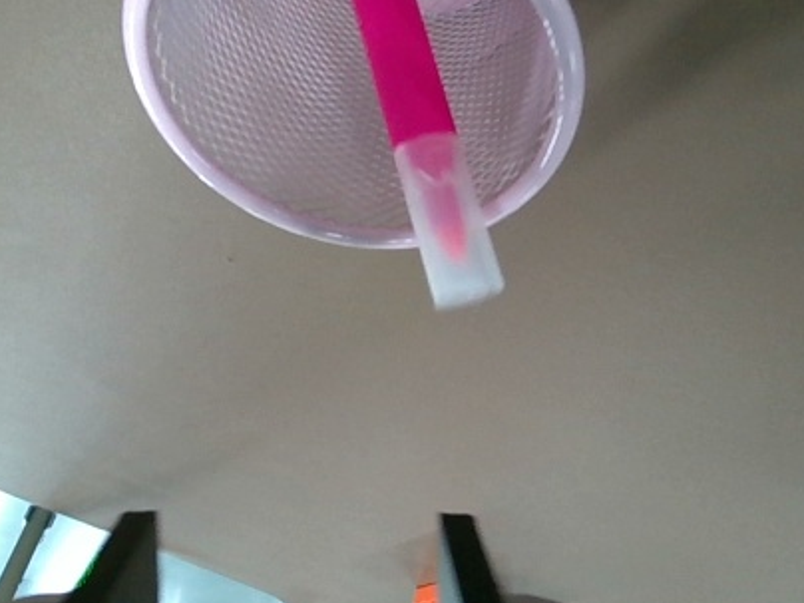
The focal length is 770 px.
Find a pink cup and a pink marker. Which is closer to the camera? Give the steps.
Pink cup: at (241, 72), depth ≈ 18.6 cm
Pink marker: at (391, 12), depth ≈ 16.1 cm
Comparison: 16.1 < 18.6
Closer: pink marker
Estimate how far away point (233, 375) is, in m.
0.44
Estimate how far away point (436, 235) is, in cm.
15.0
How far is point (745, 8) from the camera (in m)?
0.22
